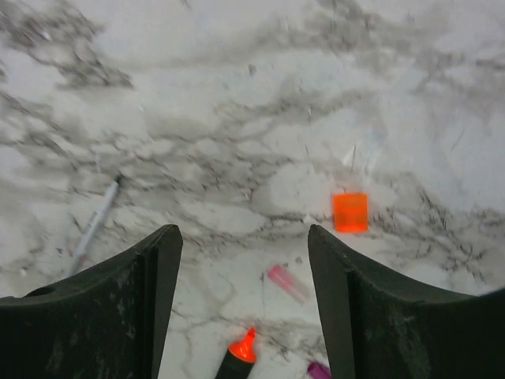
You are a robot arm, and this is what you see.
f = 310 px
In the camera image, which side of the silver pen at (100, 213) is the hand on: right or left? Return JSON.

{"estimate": "right"}

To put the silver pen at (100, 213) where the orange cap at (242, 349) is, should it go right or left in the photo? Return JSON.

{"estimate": "right"}

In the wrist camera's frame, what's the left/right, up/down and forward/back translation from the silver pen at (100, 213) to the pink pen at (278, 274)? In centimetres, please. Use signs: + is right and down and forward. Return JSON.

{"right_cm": 16.2, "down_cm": 5.3, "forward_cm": -0.9}

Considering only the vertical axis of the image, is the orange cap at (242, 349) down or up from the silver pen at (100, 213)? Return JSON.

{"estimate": "down"}

